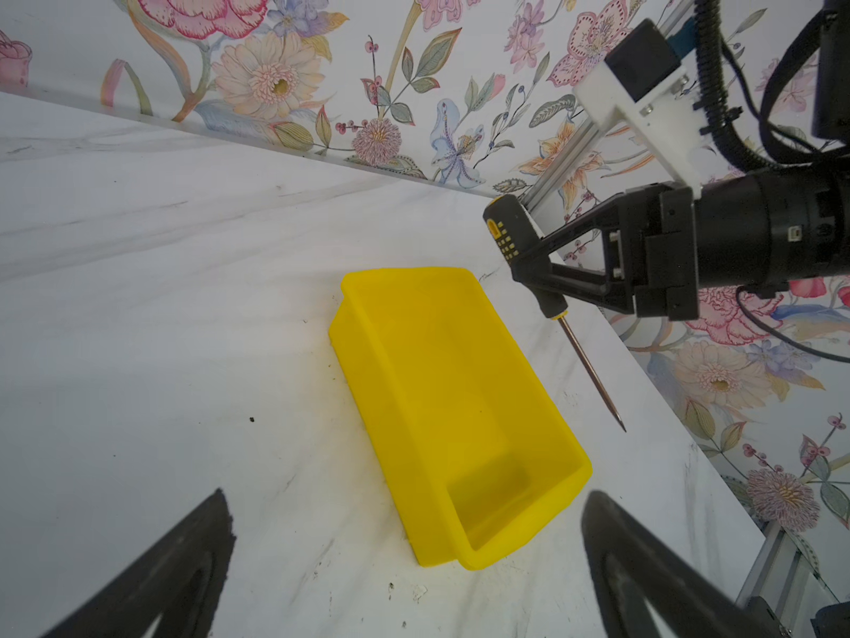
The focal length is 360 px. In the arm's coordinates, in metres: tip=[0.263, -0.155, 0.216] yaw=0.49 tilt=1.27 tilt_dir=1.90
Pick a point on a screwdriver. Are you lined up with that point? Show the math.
Screwdriver: pixel (552, 309)
Spot straight below the gripper: (262, 606)
Gap right in the image ≈ 0.126 m
Gap up in the image ≈ 0.148 m
Image right, in the arm's axes = (cos(yaw), sin(yaw)) = (cos(0.49), sin(0.49)) = (0.882, 0.471)
Image up, in the arm's axes = (-sin(yaw), cos(yaw)) = (-0.471, 0.882)
Move = gap right × image right + gap up × image up = 0.126 × (0.882, 0.471) + 0.148 × (-0.471, 0.882) = (0.041, 0.190) m
Goal = tip + move = (0.263, -0.155) + (0.041, 0.190) = (0.304, 0.035) m
Distance to move = √(0.041² + 0.190²) = 0.194 m
Lined up (within 0.02 m)? 0.194 ≥ 0.02, so no
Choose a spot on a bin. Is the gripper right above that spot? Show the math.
Bin: pixel (377, 397)
Spot straight below the gripper: (262, 606)
Gap right in the image ≈ 0.047 m
Gap up in the image ≈ 0.127 m
Image right, in the arm's axes = (cos(yaw), sin(yaw)) = (cos(0.49), sin(0.49)) = (0.882, 0.471)
Image up, in the arm's axes = (-sin(yaw), cos(yaw)) = (-0.471, 0.882)
Move = gap right × image right + gap up × image up = 0.047 × (0.882, 0.471) + 0.127 × (-0.471, 0.882) = (-0.018, 0.134) m
Goal = tip + move = (0.263, -0.155) + (-0.018, 0.134) = (0.245, -0.021) m
Distance to move = √((-0.018)² + 0.134²) = 0.135 m
Lined up (within 0.02 m)? 0.135 ≥ 0.02, so no
